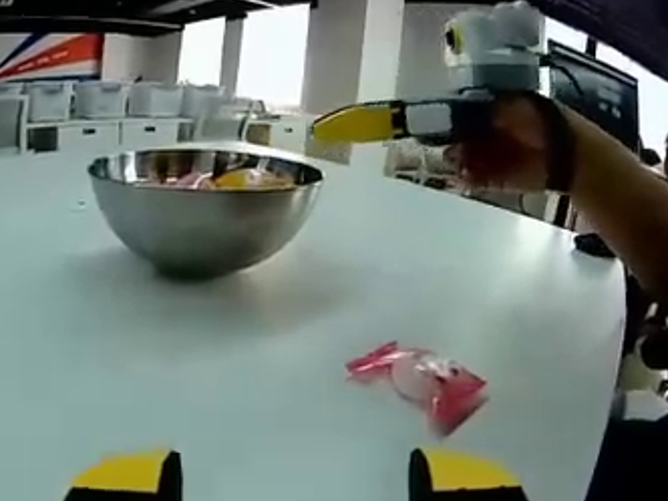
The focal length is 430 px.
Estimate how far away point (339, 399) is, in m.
0.223
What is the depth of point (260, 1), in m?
5.168
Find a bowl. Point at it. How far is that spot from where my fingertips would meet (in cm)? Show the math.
Where the fingertips would meet: pixel (287, 414), depth: about 12.4 cm
Bowl: pixel (198, 234), depth: about 28.1 cm
Forward = object depth - fingertip depth = 28.1 - 12.4 = 15.7 cm
Right of the fingertips: about -6.3 cm
Down from the fingertips: about -6.2 cm
Total distance = sqrt(forward^2 + right^2 + down^2) = sqrt(15.7^2 + (-6.3)^2 + (-6.2)^2) = 18.0 cm
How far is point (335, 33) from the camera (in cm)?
425.2
